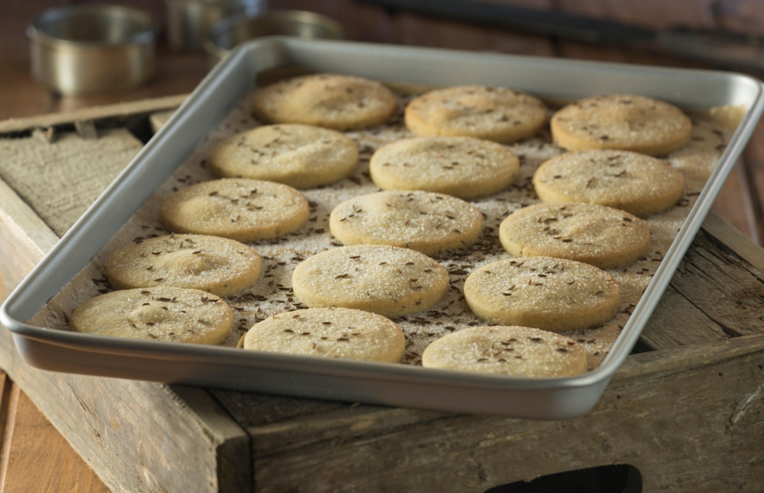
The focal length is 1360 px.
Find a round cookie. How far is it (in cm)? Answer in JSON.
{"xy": [507, 351], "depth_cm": 63.3}
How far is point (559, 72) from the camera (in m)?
0.92
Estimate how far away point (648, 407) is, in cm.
65.5
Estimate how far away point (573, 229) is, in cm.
74.0
